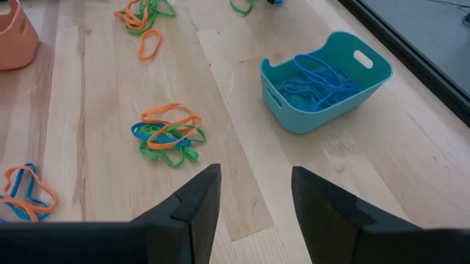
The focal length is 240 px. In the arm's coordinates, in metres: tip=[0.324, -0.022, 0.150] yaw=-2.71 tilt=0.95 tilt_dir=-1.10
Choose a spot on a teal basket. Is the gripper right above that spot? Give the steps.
Teal basket: pixel (299, 121)
Where the gripper would land: (253, 239)
Offset right in the image: about 0.056 m
Offset up in the image: about 0.119 m
Image right, in the arm's axes = (cos(yaw), sin(yaw)) = (cos(-2.71), sin(-2.71)) = (-0.908, -0.418)
Image up, in the arm's axes = (-sin(yaw), cos(yaw)) = (0.418, -0.908)
Move = offset right * image right + offset up * image up = 0.056 * (-0.908, -0.418) + 0.119 * (0.418, -0.908) = (-0.001, -0.131) m
Goal = tip + move = (0.324, -0.022) + (-0.001, -0.131) = (0.323, -0.153) m
Length of the move = sqrt((-0.001)^2 + (-0.131)^2) = 0.131 m
Lined up (within 0.02 m)? 0.131 >= 0.02, so no
